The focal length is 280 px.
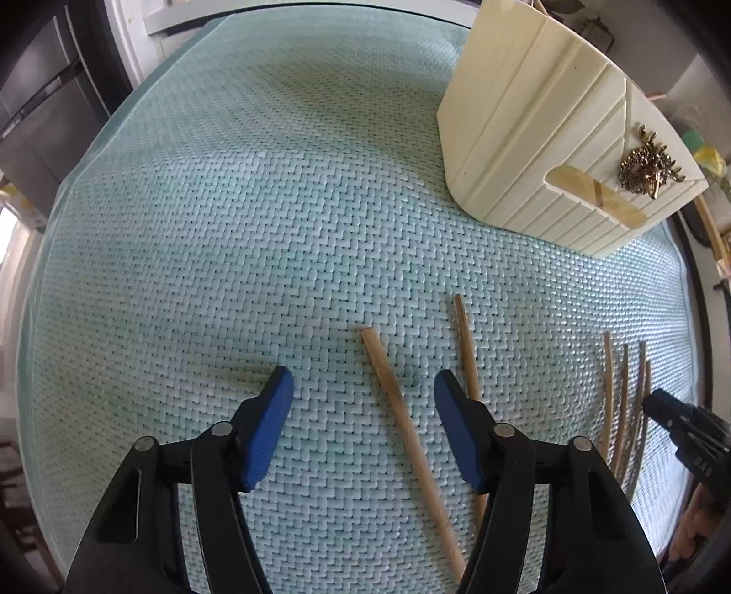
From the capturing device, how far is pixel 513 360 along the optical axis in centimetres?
13.4

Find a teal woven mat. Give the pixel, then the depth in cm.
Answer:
(228, 229), 13.5 cm

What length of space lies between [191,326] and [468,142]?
0.166 meters

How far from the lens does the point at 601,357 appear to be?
0.464 feet

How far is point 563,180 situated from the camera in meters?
0.102

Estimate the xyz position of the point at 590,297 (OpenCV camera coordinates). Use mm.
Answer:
(164, -4, 155)

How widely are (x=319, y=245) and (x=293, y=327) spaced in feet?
0.142

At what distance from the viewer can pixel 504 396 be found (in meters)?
0.128

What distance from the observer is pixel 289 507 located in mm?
102

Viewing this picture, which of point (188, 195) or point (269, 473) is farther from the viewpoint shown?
point (188, 195)

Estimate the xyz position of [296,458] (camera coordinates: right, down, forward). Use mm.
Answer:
(-30, 69, 110)

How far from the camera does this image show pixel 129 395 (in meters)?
0.104

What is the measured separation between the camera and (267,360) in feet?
0.396

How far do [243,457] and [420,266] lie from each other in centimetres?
11.8

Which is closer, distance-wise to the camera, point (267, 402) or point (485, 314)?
point (267, 402)

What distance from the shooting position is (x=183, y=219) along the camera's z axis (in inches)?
5.25

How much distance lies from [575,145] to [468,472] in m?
0.131

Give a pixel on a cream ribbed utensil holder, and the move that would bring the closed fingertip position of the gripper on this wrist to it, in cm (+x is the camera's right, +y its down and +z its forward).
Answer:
(548,137), offset (7.6, -10.2, -4.9)
